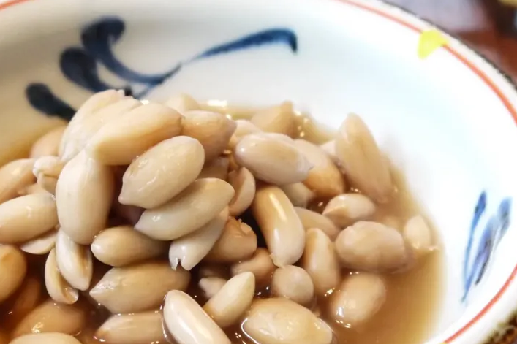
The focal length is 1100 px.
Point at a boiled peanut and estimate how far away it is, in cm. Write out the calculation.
Location: (137, 286)
Edges: (91, 296), (189, 274)
Span in the image = sqrt((189 - 91)**2 + (296 - 274)**2) = 100 px
Physical span ~ 1.9 cm
Distance from the camera = focal length * physical span / span in the image = 1100 * 1.9 / 100 = 20.9 cm
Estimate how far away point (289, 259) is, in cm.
21.7
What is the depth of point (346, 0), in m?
0.249
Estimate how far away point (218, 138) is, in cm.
20.9
